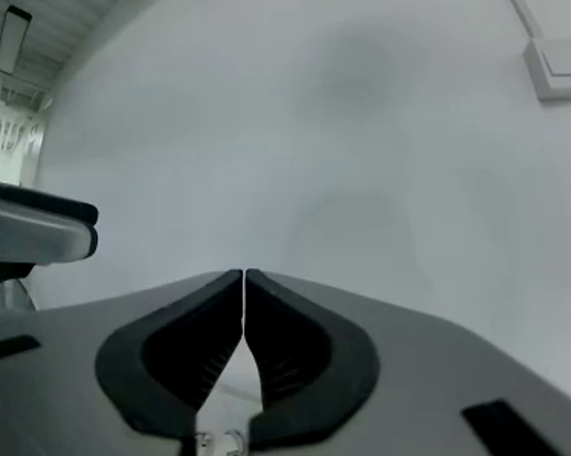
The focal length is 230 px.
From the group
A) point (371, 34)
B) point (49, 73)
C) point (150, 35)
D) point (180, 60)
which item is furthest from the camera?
point (49, 73)

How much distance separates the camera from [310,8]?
0.346 metres

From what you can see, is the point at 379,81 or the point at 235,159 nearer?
the point at 379,81

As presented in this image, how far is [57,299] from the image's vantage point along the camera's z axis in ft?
3.294

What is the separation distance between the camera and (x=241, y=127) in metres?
0.434

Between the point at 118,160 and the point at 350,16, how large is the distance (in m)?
0.824

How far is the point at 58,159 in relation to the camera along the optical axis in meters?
1.046

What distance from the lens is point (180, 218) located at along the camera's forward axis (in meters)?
0.518

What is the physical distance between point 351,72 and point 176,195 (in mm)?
472

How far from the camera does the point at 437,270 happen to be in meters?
0.316

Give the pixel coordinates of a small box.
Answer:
(558, 67)

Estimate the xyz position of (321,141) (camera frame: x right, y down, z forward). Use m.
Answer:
(0.063, -0.143, 0.369)

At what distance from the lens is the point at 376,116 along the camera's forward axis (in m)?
0.329

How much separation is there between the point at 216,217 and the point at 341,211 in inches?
10.01

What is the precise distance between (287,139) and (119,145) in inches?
26.18

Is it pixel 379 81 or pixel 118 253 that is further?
pixel 118 253

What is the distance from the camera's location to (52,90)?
156.0cm

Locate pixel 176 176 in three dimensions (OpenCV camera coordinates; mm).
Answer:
(-271, -121, 523)
